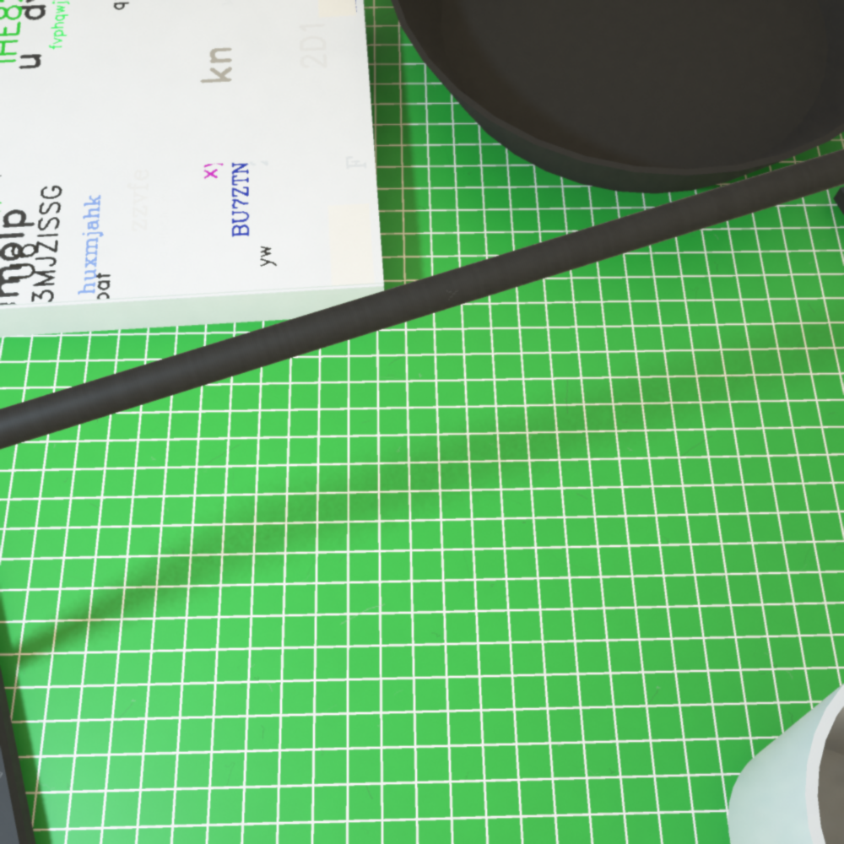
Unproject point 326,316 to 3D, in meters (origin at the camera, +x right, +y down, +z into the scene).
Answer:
(-0.021, -0.023, 0.223)

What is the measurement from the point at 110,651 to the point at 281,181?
20.0 cm

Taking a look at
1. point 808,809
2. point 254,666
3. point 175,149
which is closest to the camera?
point 808,809

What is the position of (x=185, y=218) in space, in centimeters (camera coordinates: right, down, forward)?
(-9.7, -8.4, 41.6)

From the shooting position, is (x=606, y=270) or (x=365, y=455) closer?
(x=365, y=455)

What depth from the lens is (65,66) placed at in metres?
0.447

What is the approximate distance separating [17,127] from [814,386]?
35.4 centimetres

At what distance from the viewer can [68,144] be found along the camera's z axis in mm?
430

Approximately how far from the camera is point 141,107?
43.8 centimetres

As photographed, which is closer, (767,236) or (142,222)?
(142,222)

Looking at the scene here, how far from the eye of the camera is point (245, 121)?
436 mm

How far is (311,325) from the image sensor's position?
0.222 m

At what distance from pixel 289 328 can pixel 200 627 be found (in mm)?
187

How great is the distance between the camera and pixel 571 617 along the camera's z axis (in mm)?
376

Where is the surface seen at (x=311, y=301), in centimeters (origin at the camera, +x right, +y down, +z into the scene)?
(-4.5, -4.9, 41.2)

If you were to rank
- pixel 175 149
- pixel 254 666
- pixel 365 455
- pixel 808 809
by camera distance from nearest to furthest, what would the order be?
1. pixel 808 809
2. pixel 254 666
3. pixel 365 455
4. pixel 175 149

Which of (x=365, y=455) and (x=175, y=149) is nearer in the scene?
(x=365, y=455)

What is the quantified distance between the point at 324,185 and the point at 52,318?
0.406 feet

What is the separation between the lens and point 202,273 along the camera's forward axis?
40.5 cm

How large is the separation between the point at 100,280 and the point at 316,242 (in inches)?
3.46

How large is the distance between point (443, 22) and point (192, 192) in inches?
6.19

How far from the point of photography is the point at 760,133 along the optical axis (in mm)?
461

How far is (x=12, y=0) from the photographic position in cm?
46.1
